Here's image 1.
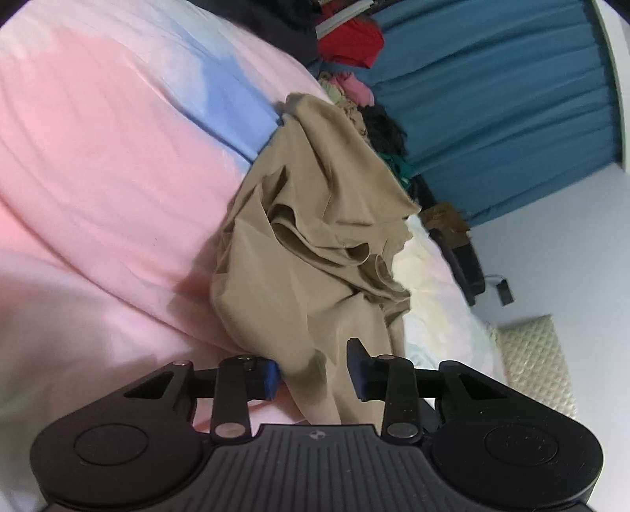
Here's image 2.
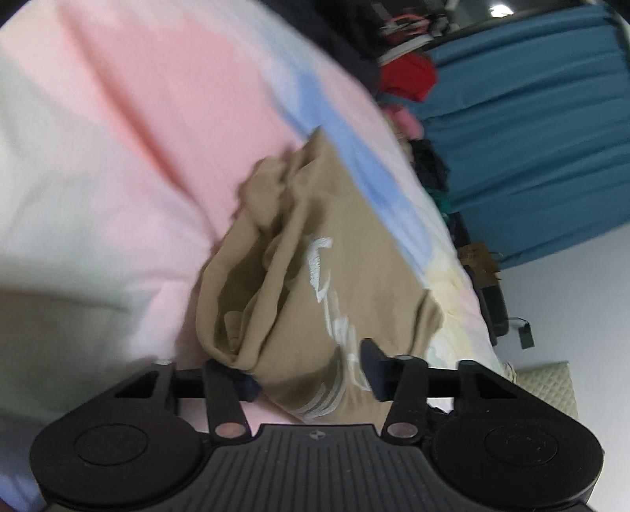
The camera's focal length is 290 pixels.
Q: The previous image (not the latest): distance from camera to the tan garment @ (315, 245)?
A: 234 millimeters.
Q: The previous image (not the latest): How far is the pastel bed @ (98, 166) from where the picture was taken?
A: 122 millimeters.
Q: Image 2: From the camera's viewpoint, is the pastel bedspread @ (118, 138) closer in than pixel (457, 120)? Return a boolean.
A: true
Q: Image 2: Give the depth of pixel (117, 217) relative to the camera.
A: Its depth is about 119 millimeters.
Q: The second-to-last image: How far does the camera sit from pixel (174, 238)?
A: It's about 159 millimeters away.
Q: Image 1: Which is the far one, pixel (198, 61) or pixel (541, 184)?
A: Pixel (541, 184) sits farther back.
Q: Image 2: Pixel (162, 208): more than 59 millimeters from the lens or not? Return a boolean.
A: true
